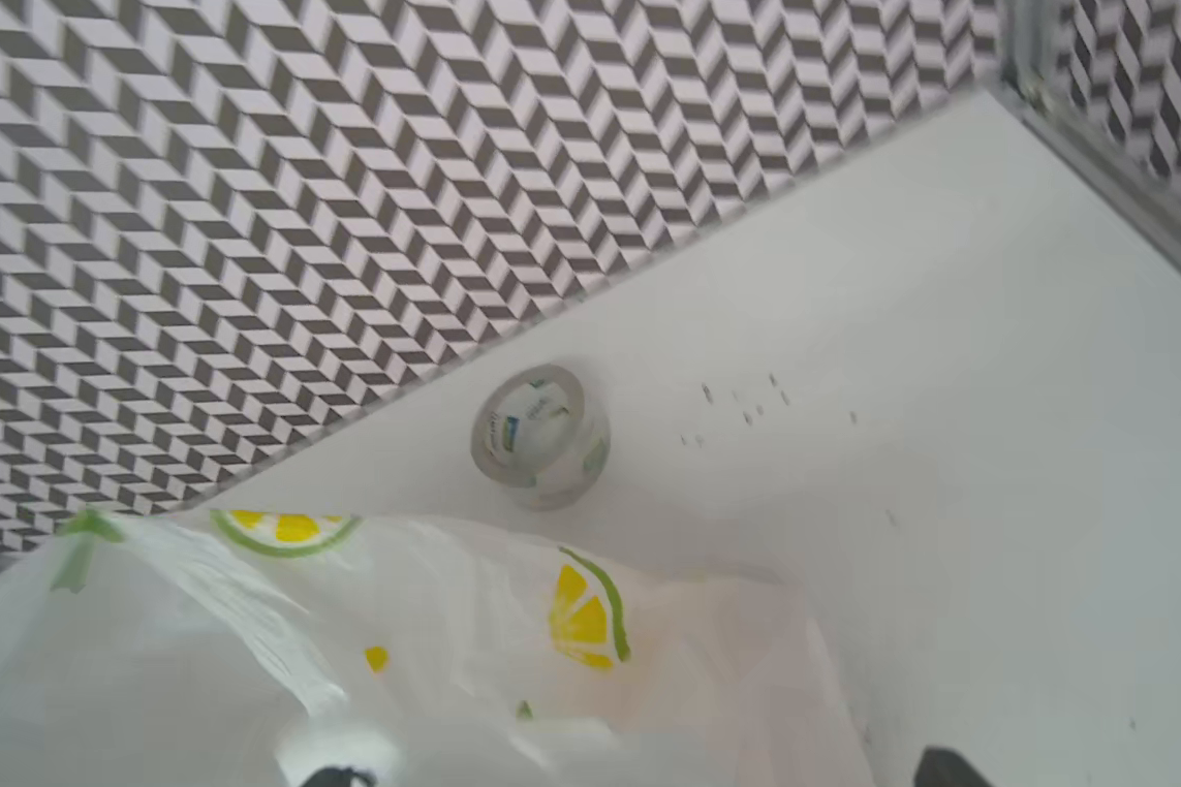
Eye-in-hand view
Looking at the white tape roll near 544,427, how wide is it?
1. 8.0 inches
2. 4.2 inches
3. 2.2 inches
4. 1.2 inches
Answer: 2
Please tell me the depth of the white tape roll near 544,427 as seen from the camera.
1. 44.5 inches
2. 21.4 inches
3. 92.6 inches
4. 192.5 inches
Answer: 2
